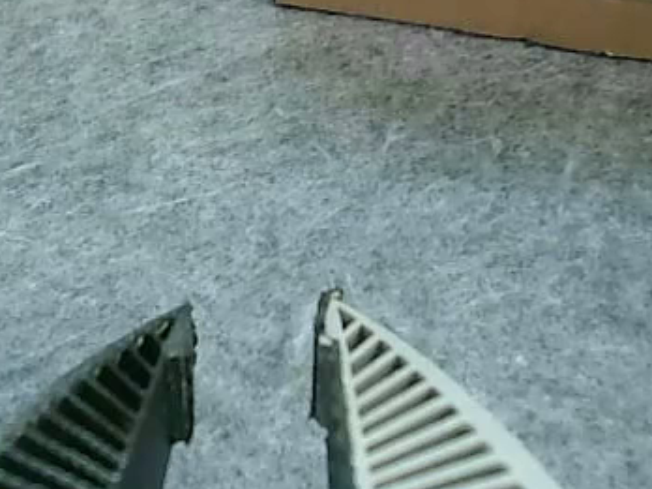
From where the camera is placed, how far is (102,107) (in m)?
0.206

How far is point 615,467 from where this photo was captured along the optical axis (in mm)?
168

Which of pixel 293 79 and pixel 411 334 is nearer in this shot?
pixel 411 334

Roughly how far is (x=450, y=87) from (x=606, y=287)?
60 mm

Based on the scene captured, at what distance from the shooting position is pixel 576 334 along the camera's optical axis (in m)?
0.180

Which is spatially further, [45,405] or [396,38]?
[396,38]

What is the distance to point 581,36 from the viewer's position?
0.208 m

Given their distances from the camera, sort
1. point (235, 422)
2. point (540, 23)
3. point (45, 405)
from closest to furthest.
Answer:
point (45, 405), point (235, 422), point (540, 23)

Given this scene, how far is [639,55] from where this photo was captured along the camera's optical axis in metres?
0.210

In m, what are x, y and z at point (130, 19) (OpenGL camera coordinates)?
(-0.052, 0.060, -0.219)

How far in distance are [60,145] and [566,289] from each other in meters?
0.121

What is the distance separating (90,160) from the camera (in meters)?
0.199

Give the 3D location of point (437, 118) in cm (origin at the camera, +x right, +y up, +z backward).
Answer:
(2.6, 3.0, -20.4)

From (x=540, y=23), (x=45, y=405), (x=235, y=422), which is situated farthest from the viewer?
(x=540, y=23)

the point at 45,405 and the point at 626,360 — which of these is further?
the point at 626,360

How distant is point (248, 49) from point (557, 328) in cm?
10.0

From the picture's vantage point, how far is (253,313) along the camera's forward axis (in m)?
0.181

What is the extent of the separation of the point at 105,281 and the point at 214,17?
0.079m

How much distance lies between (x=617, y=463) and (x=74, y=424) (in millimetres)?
110

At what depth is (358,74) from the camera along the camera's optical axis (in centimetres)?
21.0

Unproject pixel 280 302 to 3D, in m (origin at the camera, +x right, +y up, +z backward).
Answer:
(-0.010, -0.012, -0.182)

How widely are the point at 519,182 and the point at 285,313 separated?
61 mm

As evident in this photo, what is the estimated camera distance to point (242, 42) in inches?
8.45
